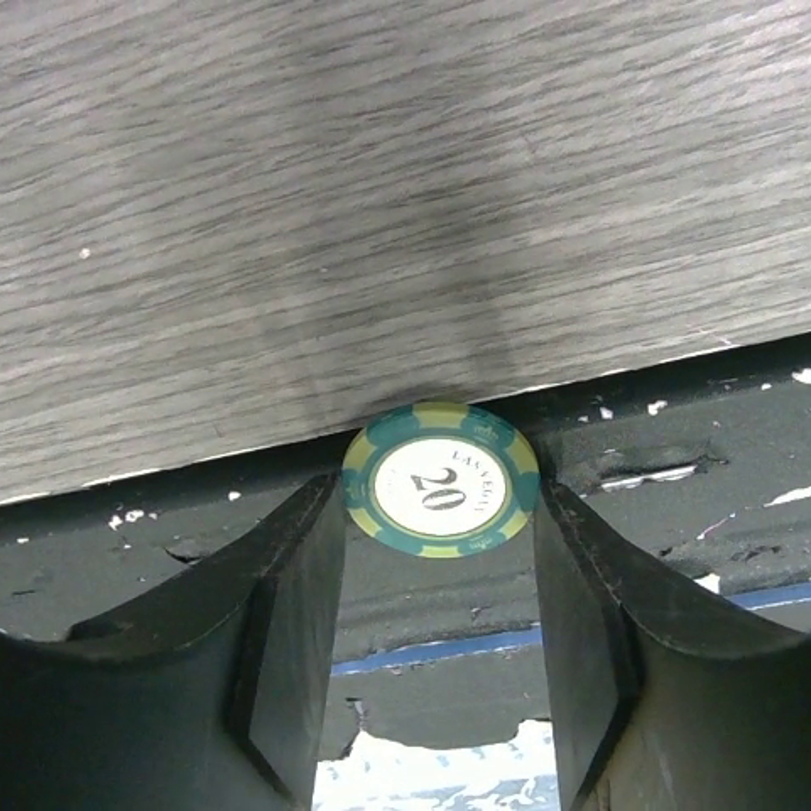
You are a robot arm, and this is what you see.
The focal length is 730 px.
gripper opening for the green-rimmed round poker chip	4 cm
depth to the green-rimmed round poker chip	14 cm
